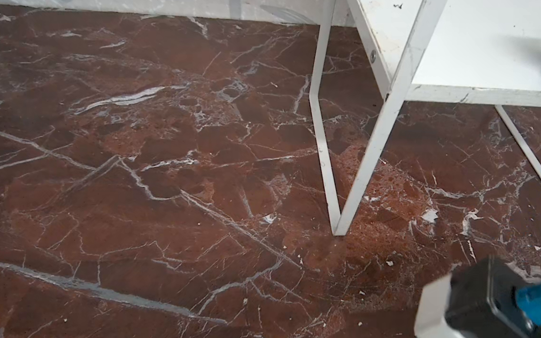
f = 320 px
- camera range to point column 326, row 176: 35.1 cm.
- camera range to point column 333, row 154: 37.5 cm.
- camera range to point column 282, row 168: 35.8 cm.
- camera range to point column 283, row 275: 28.0 cm.
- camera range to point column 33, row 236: 30.0 cm.
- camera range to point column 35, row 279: 27.6 cm.
